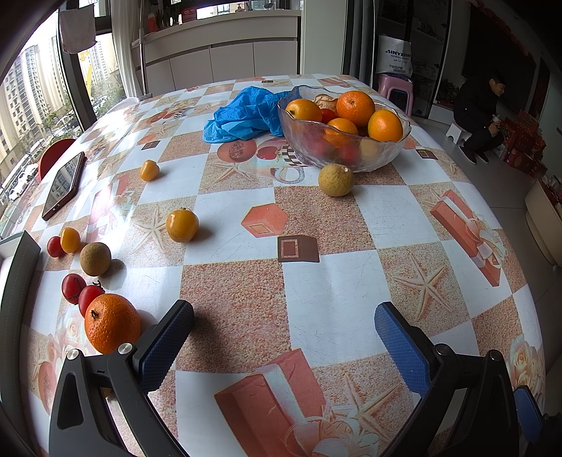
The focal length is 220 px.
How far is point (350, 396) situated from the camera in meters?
0.088

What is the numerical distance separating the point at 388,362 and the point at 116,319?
0.152 metres

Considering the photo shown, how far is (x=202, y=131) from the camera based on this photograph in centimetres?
24.8

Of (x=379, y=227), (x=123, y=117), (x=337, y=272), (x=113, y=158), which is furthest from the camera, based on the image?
(x=123, y=117)

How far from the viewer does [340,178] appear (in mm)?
152

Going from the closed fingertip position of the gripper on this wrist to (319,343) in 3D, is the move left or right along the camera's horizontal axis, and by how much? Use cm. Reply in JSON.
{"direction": "right", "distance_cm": 1.9}

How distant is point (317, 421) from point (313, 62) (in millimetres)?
1571

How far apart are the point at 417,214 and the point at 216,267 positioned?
16.4 cm

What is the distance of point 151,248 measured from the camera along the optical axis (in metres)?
0.141

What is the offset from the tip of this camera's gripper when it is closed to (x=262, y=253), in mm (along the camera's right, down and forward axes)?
(-13, -26, 9)

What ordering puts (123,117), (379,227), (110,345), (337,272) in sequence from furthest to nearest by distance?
(123,117) → (379,227) → (337,272) → (110,345)

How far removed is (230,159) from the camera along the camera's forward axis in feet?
0.665

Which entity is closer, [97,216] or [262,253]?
[262,253]

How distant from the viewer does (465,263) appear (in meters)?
0.130

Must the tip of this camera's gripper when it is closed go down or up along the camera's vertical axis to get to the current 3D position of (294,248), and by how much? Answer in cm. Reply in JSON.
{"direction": "up", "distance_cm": 3.0}

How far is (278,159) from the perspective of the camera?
0.202 m

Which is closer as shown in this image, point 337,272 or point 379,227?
point 337,272

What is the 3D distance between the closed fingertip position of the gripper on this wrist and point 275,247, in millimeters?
32

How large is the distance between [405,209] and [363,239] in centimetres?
5.7

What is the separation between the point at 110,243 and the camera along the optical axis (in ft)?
0.472

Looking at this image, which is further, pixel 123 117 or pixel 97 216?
pixel 123 117

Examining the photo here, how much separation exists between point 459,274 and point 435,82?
7.480 ft

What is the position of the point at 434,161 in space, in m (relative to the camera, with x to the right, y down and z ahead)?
(0.181, -0.095, 0.202)

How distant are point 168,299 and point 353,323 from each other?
113 mm

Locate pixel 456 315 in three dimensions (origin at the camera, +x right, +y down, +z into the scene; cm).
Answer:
(11.9, 5.2, 10.8)

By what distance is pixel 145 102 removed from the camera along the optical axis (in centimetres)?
39.6

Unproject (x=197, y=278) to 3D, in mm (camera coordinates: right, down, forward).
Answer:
(-54, 24, 128)
